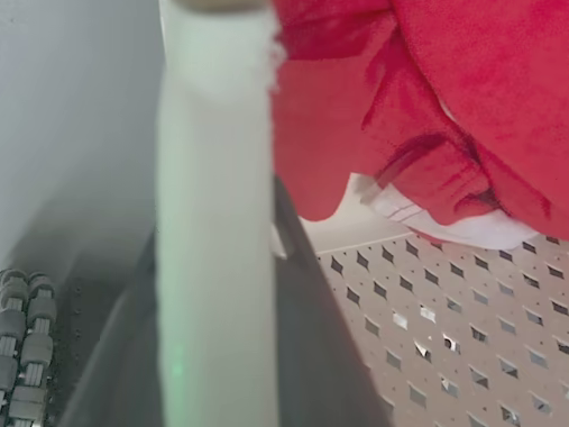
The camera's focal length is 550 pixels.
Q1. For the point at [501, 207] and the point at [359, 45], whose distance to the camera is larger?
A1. The point at [501, 207]

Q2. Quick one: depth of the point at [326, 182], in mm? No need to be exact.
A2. ~220mm

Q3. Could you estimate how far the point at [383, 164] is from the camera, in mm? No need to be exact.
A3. ~252mm

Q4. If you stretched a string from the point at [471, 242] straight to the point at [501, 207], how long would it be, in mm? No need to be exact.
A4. ~22mm

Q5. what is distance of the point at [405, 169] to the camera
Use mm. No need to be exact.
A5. ~247mm

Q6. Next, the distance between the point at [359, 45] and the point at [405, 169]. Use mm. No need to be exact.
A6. ~64mm

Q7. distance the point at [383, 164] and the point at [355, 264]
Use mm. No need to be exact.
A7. ~49mm

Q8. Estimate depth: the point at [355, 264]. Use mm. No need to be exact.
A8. ~266mm

